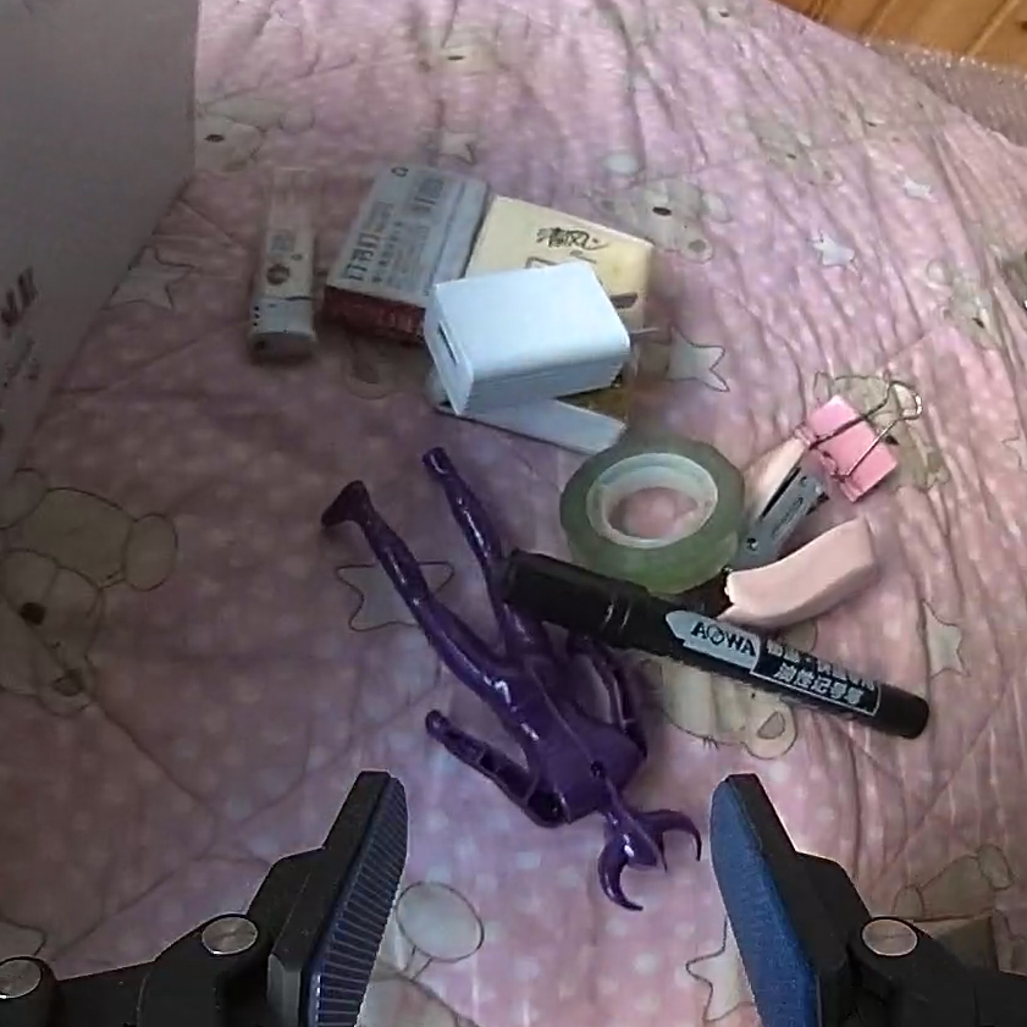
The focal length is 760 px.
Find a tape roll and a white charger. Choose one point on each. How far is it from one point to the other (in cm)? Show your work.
Tape roll: at (673, 561), depth ~ 18.4 cm
White charger: at (531, 335), depth ~ 17.0 cm
Difference across the image ~ 6.3 cm
Depth difference = 18.4 - 17.0 = 1.4 cm
Distance = sqrt(difference across the image**2 + depth difference**2) = sqrt(6.3**2 + 1.4**2) = 6.5 cm
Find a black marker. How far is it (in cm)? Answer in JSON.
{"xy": [578, 598], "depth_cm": 17.5}
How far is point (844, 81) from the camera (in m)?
0.410
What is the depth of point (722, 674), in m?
0.186
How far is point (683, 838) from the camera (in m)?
0.179
